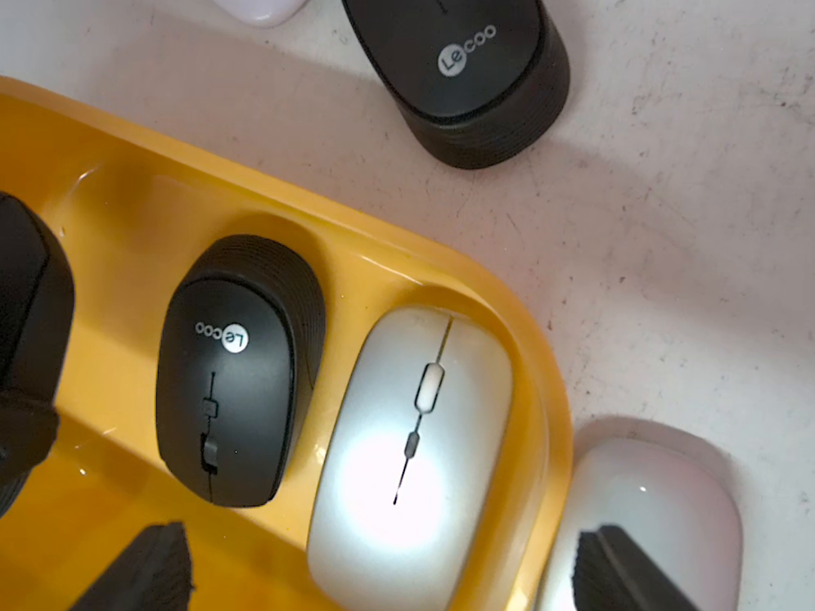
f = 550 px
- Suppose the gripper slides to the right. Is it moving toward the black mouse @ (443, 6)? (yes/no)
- Yes.
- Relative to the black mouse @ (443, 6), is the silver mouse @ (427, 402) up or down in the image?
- Down.
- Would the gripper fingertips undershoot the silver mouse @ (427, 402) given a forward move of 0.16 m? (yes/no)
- No.
